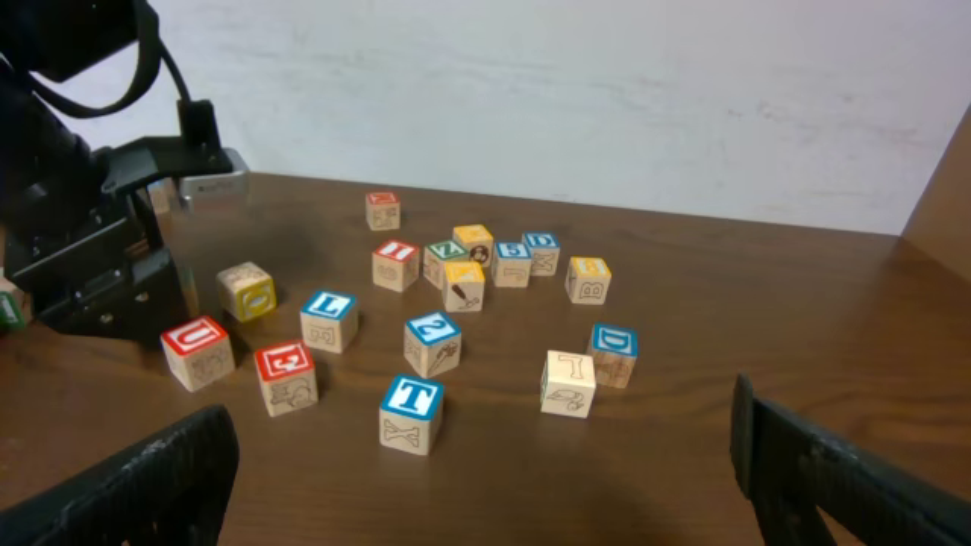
### So in this shot, is the cube located at [410, 414] right or left of the red-lettered block located at [197, 348]? Format: JSON
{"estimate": "right"}

### If the gripper moves 10 inches forward, will its fingertips undershoot the red-lettered block located at [197, 348]? Format: JSON
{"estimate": false}

